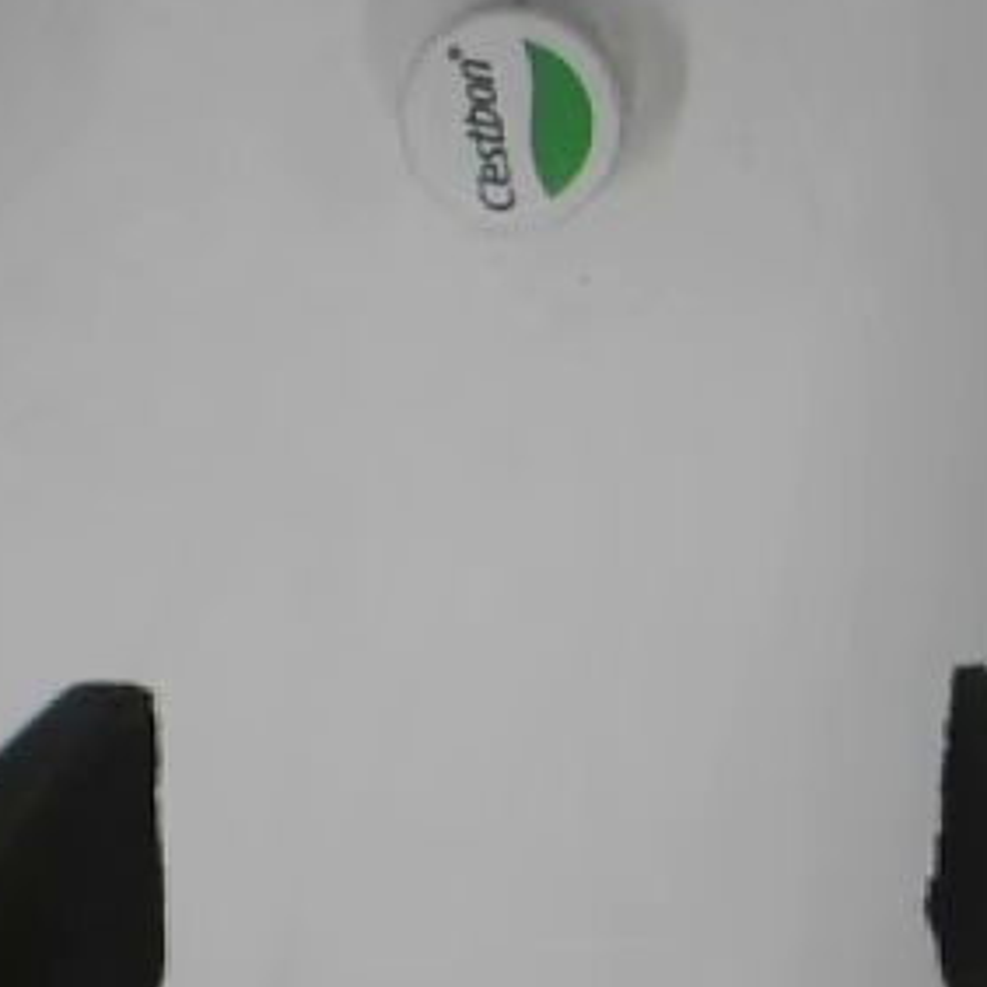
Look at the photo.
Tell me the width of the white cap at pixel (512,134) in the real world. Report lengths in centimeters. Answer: Just about 3.0 centimeters.
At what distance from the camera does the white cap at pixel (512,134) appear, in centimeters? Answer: Roughly 23.4 centimeters from the viewpoint.
